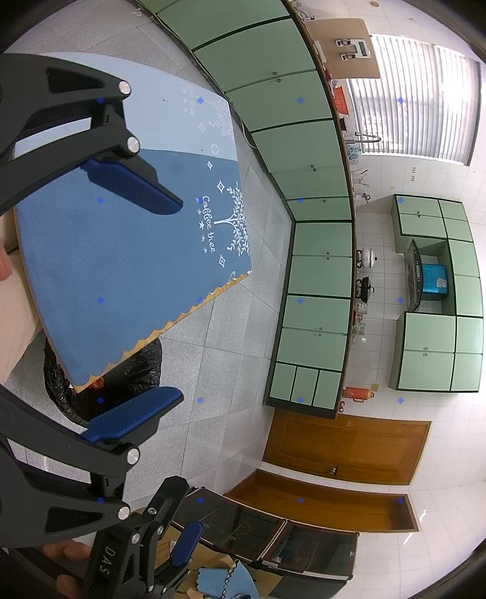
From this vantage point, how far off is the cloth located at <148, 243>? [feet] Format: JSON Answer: {"result_ft": 1.2}
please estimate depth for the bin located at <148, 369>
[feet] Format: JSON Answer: {"result_ft": 2.1}
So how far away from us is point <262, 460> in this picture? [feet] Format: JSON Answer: {"result_ft": 8.2}
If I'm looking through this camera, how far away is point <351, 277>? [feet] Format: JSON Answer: {"result_ft": 7.2}
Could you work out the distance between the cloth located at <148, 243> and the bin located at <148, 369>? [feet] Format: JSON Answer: {"result_ft": 1.4}
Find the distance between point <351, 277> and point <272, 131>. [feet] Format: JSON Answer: {"result_ft": 5.3}
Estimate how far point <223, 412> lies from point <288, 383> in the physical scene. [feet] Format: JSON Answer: {"result_ft": 2.8}
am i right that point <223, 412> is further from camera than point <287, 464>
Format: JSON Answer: {"result": false}
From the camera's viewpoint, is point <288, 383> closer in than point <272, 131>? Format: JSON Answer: {"result": false}
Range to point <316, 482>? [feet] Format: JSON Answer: {"result_ft": 6.7}
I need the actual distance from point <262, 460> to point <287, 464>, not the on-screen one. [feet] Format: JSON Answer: {"result_ft": 1.1}
